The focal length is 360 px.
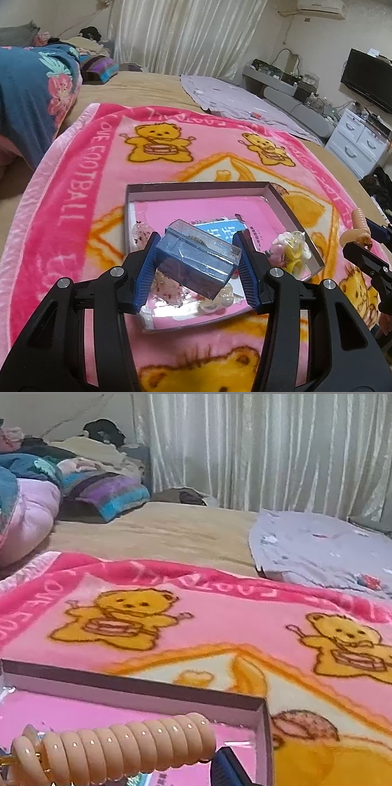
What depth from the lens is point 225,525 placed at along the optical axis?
52.68 inches

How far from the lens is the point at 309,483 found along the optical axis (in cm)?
261.7

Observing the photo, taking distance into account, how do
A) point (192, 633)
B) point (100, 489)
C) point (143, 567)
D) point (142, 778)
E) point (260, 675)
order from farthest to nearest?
point (100, 489) → point (143, 567) → point (192, 633) → point (260, 675) → point (142, 778)

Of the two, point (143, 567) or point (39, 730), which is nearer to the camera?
point (39, 730)

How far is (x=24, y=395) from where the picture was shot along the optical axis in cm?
226.1

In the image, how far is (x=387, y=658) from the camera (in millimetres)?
516

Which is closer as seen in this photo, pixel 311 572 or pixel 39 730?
pixel 39 730

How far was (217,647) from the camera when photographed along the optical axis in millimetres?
501

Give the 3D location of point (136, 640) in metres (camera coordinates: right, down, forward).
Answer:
(-0.083, 0.071, 0.497)

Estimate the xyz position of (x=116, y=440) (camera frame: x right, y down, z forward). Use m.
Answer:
(-0.540, -1.174, 2.568)

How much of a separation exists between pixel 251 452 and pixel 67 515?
1.730 metres

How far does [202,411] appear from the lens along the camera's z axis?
98.18 inches

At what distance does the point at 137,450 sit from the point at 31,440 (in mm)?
806

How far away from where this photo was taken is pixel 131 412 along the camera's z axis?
2.558m

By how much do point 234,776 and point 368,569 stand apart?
3.231 feet

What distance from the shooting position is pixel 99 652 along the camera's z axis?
46.1 centimetres

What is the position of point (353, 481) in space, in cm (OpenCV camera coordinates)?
(126.6, -88.9, 255.3)

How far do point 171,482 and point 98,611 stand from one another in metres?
2.323

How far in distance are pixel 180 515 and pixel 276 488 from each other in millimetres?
1453

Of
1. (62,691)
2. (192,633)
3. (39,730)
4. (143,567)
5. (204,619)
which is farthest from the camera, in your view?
(143,567)

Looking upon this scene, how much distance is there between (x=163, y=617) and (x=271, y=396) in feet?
7.991

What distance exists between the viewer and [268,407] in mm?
2403

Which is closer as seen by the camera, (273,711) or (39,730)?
(39,730)
